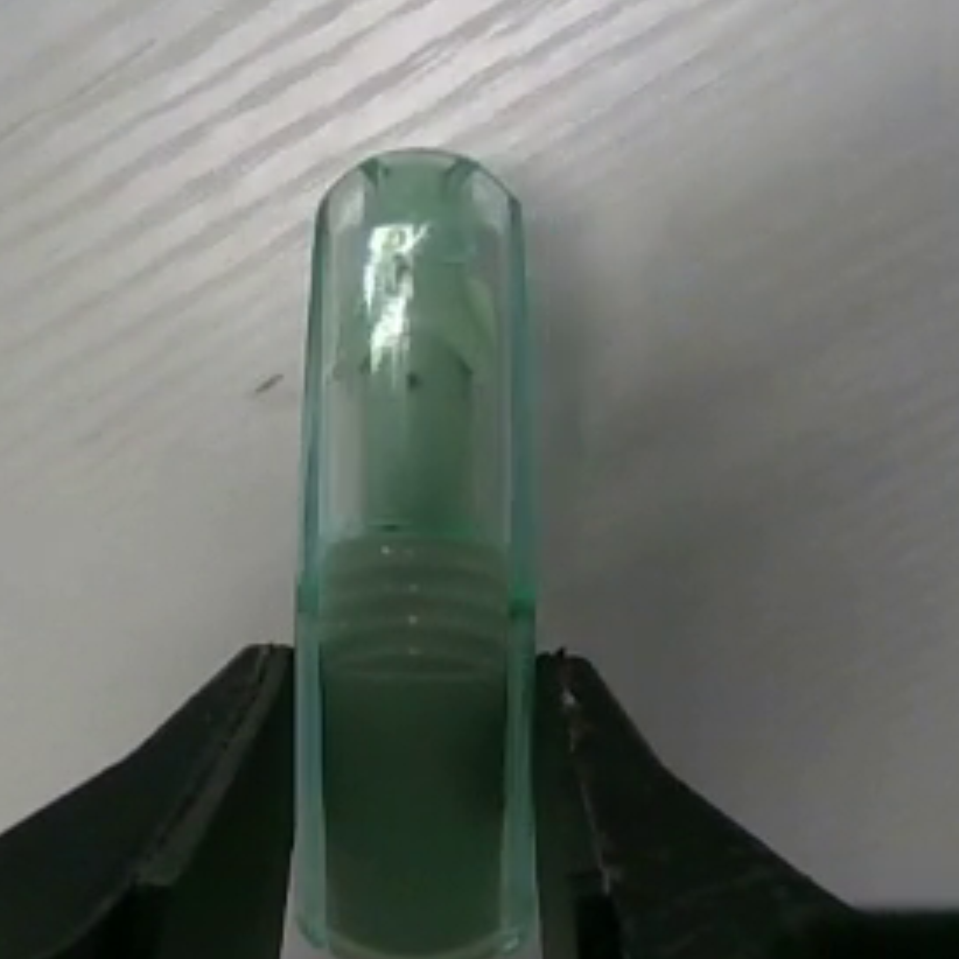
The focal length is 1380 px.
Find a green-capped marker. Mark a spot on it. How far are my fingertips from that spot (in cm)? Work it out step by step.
Where the fingertips would meet: at (417, 682), depth ≈ 14.9 cm
Green-capped marker: at (418, 407), depth ≈ 13.3 cm
Forward = object depth - fingertip depth = 13.3 - 14.9 = -1.6 cm
Right of the fingertips ≈ 0.1 cm
Down from the fingertips ≈ -2.8 cm
Distance = sqrt(forward^2 + right^2 + down^2) = sqrt((-1.6)^2 + 0.1^2 + (-2.8)^2) = 3.2 cm
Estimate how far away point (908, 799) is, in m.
0.173
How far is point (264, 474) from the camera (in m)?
0.169
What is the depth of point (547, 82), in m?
0.155
